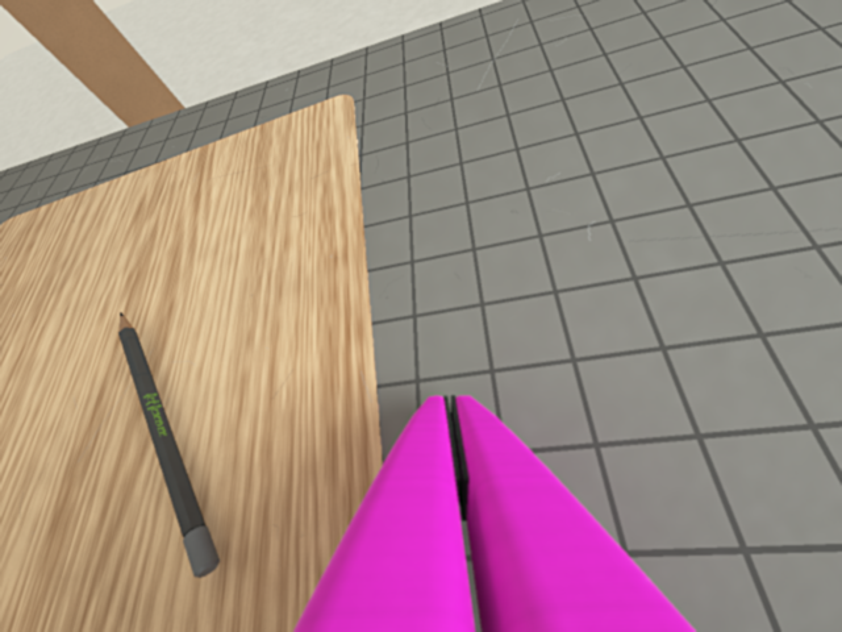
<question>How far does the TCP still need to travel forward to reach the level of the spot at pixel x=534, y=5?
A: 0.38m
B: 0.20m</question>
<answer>B</answer>
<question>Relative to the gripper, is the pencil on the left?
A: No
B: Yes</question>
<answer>B</answer>
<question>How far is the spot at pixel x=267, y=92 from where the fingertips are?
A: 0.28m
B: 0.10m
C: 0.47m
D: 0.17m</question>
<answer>A</answer>
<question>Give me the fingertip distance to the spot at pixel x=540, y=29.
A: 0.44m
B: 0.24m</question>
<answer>B</answer>
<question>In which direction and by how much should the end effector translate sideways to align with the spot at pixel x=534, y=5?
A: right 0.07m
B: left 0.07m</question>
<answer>A</answer>
